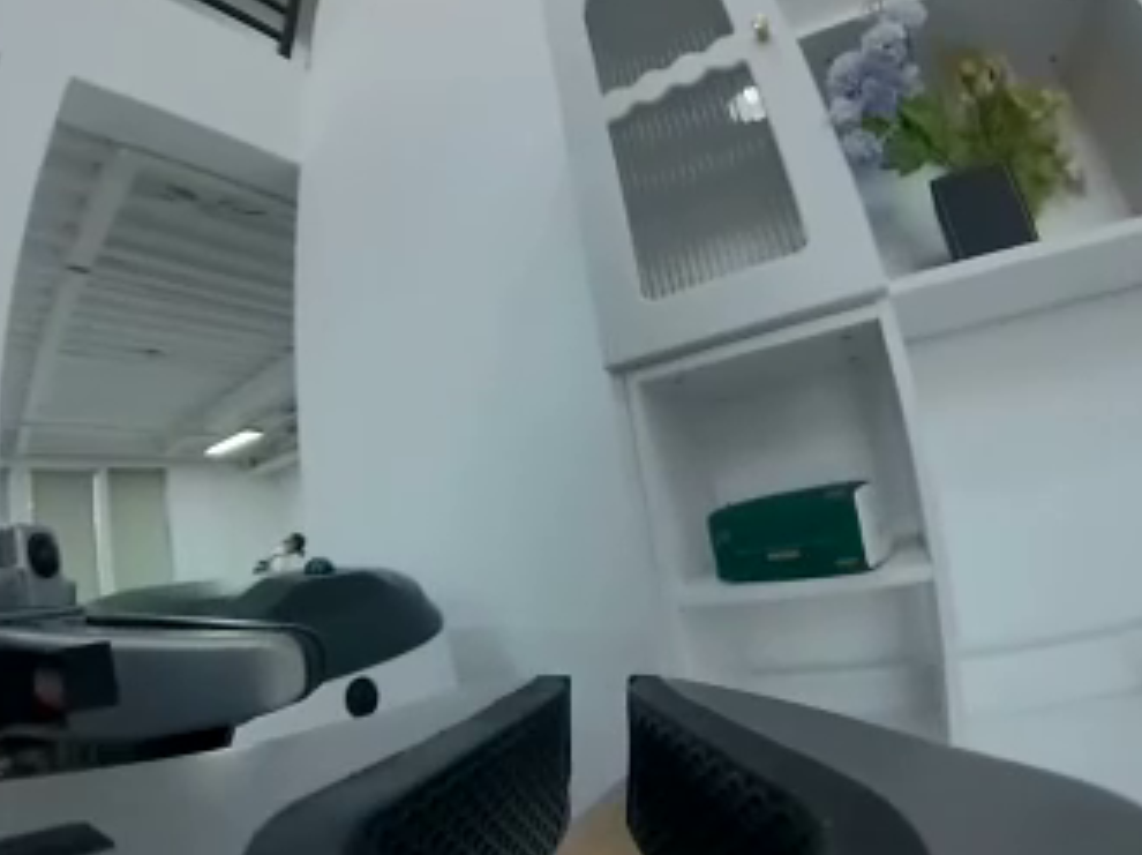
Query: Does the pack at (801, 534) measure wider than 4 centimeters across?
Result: Yes
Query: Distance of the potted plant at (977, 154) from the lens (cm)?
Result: 45.5
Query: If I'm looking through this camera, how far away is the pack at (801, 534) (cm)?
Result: 46.8
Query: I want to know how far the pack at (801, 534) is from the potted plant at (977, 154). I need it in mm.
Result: 445
